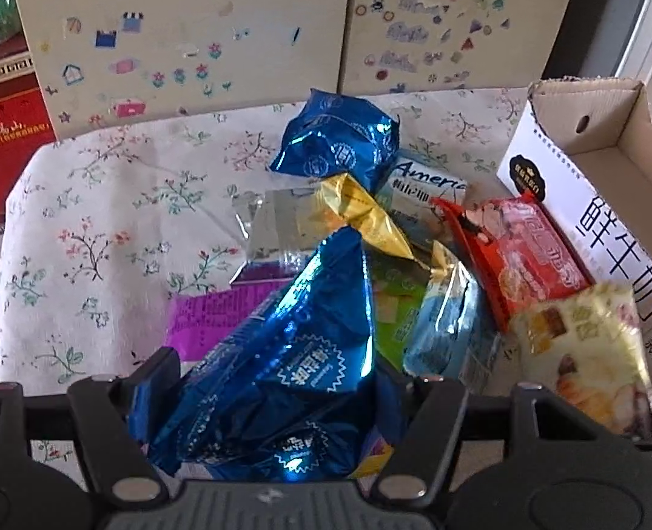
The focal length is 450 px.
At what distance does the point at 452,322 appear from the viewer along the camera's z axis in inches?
8.54

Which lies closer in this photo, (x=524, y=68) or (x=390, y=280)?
(x=390, y=280)

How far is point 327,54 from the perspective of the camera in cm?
36.8

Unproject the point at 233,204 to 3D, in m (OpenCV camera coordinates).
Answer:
(-0.064, -0.042, 0.304)

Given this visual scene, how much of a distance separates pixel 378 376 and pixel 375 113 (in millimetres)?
245

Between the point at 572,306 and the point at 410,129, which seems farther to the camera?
the point at 410,129

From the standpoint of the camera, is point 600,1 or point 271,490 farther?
point 600,1

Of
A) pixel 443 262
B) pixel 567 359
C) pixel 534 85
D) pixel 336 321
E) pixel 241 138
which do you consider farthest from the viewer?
pixel 241 138

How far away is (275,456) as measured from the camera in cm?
11.2

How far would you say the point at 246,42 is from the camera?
1.101 ft

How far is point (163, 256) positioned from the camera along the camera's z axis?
268 mm

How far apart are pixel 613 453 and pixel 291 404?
0.08 meters

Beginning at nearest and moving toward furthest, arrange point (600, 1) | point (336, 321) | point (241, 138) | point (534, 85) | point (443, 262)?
point (336, 321) → point (443, 262) → point (534, 85) → point (241, 138) → point (600, 1)

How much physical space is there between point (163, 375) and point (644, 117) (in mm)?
476

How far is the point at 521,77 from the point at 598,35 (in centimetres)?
13.8

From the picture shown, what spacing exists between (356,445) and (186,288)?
0.17 meters

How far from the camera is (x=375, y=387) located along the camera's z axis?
12.2 centimetres

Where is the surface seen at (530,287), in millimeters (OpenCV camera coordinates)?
(120, 14, 244)

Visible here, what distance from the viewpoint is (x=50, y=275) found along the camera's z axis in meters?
0.25

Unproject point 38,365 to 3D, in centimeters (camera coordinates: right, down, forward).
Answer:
(-15.8, 5.9, 21.0)

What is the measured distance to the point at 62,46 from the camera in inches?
10.94

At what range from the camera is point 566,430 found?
7.9cm

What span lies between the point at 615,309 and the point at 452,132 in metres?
0.25
